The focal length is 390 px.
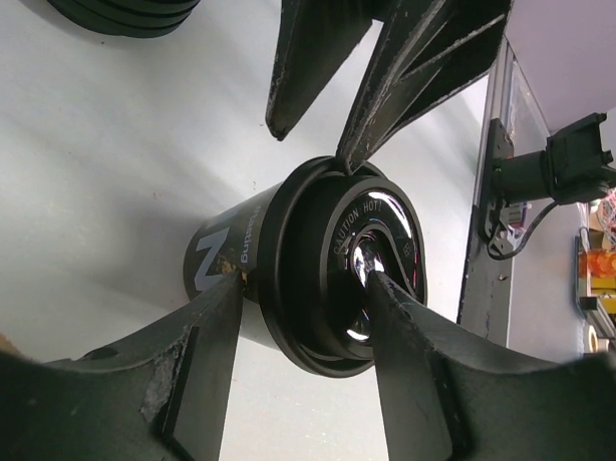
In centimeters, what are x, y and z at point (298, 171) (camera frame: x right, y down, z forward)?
(-0.4, -2.2, 14.5)

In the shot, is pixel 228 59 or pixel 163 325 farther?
pixel 228 59

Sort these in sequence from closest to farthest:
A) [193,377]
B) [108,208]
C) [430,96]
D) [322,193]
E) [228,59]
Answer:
[193,377] < [322,193] < [430,96] < [108,208] < [228,59]

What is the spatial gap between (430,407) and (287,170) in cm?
21.8

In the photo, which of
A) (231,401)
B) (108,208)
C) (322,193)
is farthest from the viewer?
(231,401)

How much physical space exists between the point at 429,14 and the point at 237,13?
0.18 m

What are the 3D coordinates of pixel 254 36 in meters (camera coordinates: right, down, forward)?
(-0.037, -0.134, 0.270)

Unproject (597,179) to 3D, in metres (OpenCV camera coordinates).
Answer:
(0.322, -0.056, 0.432)

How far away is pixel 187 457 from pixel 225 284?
0.06 meters

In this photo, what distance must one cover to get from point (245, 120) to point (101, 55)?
0.287ft

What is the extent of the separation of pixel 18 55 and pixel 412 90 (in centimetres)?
17.0

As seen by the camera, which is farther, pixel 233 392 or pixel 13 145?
pixel 233 392

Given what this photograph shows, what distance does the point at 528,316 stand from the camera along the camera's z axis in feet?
1.87

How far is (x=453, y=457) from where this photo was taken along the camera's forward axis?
2.68 inches

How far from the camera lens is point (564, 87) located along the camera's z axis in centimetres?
73.5

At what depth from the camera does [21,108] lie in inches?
6.63

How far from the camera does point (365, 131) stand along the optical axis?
140mm

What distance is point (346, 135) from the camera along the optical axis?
141mm

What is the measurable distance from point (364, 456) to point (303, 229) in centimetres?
23.4

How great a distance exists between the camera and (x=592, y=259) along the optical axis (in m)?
0.79

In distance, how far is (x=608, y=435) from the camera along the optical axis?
0.04 m

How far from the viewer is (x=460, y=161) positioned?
480mm
